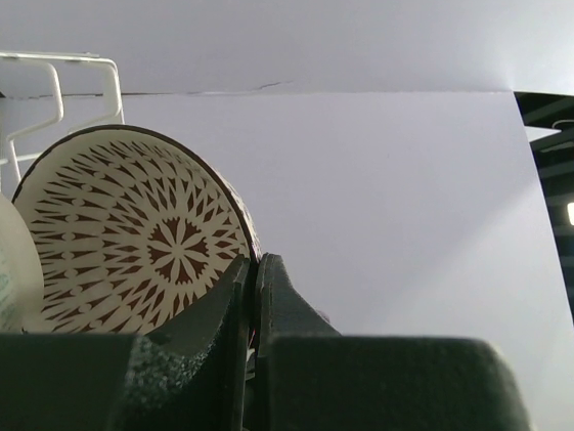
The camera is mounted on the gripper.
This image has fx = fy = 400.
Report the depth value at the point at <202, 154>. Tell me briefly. Depth: 67 cm.
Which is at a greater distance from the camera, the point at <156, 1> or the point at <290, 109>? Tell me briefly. The point at <290, 109> is further.
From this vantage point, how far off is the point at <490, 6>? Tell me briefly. 53 cm, roughly.
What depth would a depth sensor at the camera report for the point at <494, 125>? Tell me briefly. I'd estimate 80 cm.
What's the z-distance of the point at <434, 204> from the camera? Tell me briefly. About 74 cm.
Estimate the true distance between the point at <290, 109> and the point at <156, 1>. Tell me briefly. Somewhere around 31 cm.
